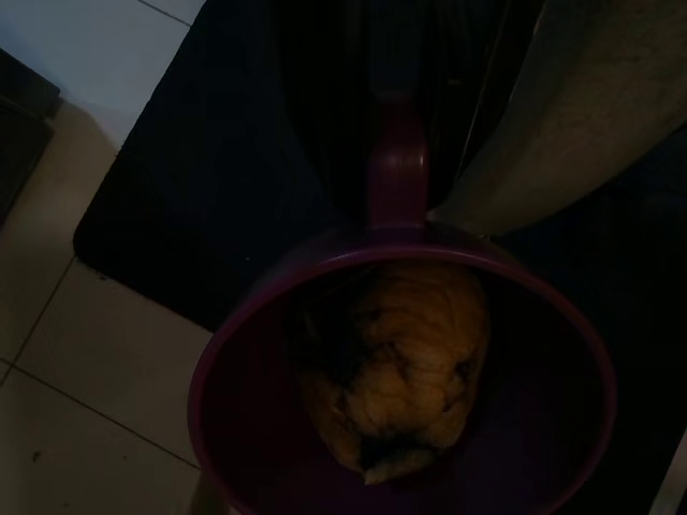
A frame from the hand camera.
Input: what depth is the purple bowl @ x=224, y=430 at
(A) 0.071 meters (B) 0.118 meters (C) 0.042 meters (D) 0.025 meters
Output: (B)
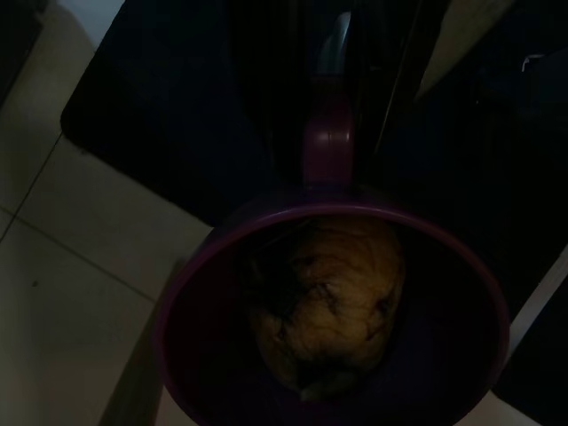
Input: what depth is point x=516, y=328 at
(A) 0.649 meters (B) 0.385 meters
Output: (A)
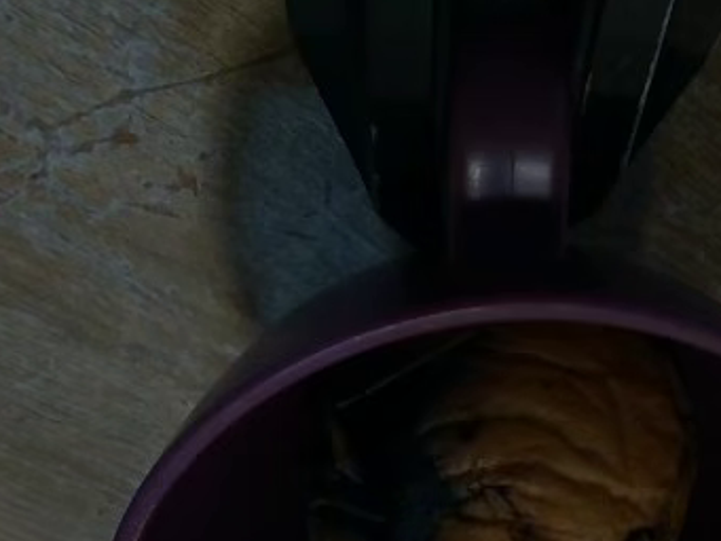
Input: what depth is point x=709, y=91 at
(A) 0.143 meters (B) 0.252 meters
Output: (A)
